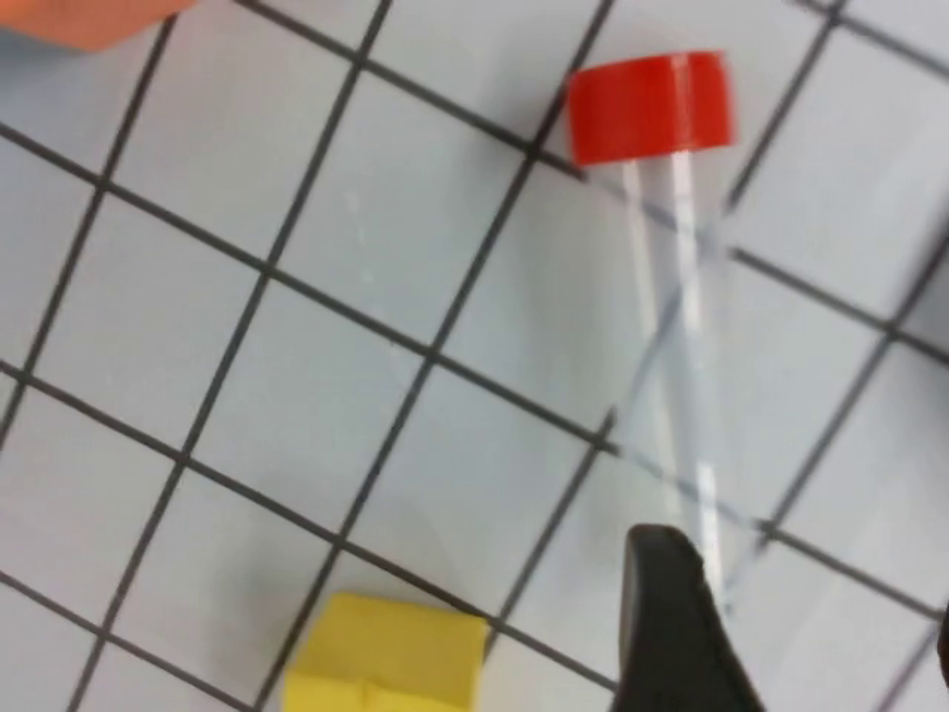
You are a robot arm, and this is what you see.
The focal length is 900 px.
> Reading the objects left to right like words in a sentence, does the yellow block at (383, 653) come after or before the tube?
before
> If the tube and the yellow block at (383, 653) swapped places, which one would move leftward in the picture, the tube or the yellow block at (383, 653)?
the tube
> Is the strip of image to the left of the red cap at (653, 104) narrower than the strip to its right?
no
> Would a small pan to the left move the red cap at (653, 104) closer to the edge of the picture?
yes
